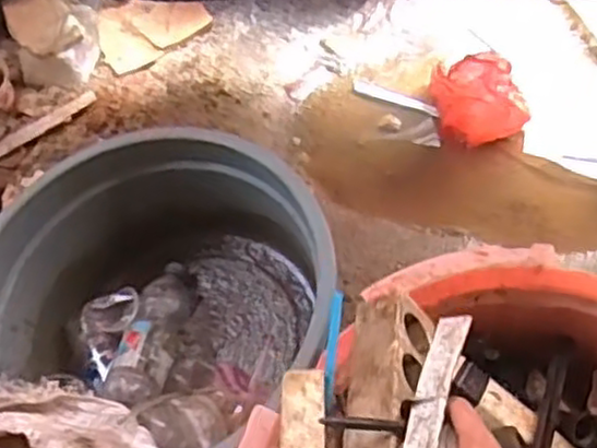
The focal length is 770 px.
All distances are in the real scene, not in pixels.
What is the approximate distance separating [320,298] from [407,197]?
0.465 meters

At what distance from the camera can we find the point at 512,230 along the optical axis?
122.5 centimetres

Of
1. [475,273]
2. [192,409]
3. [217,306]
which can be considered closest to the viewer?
[475,273]

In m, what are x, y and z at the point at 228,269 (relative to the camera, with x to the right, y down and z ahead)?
(-0.098, 0.066, 1.126)

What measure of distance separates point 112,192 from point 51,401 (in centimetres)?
33.8

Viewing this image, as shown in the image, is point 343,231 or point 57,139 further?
point 57,139

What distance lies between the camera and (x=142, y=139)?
3.305 feet

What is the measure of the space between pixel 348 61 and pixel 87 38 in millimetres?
488

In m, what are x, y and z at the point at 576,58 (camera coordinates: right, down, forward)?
(0.569, -0.340, 1.520)

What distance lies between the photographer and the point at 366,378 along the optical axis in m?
0.542

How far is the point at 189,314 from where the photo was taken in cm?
110.0

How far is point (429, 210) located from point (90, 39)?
727mm

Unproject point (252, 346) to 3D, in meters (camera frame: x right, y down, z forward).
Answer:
(-0.059, 0.165, 1.042)

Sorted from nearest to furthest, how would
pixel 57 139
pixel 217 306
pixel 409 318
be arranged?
pixel 409 318, pixel 217 306, pixel 57 139

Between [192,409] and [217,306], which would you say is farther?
[217,306]

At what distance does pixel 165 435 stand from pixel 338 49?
86.9 cm

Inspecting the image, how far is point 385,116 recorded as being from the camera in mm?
1384

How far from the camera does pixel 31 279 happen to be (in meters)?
1.036

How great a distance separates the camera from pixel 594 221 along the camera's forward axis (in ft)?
4.027

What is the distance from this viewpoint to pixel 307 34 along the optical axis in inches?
58.86

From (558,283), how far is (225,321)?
0.495 m

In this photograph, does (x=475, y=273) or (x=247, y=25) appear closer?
(x=475, y=273)

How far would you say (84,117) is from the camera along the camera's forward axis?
1.404 m
